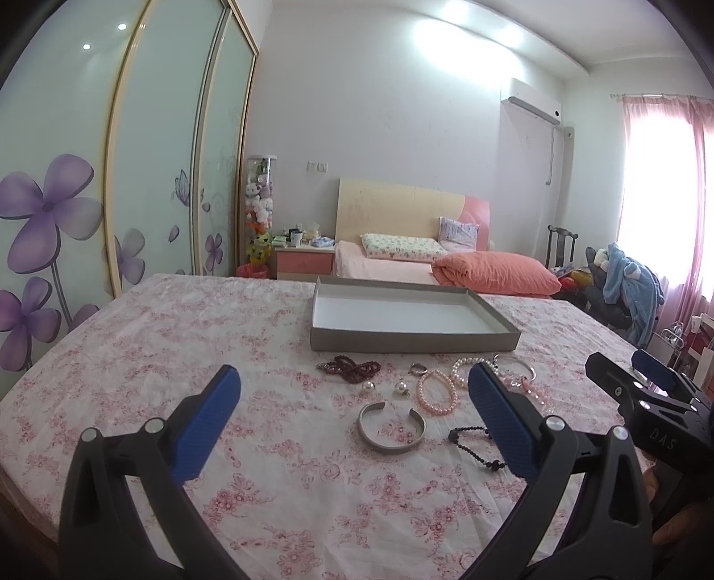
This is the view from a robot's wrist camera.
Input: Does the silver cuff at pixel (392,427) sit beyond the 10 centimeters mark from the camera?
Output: Yes.
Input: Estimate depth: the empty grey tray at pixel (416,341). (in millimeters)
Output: 358 millimeters.
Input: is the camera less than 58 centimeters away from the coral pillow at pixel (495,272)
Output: No.
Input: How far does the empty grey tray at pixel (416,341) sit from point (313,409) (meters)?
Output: 0.169 meters.
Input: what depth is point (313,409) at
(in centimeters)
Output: 25.5 centimeters.
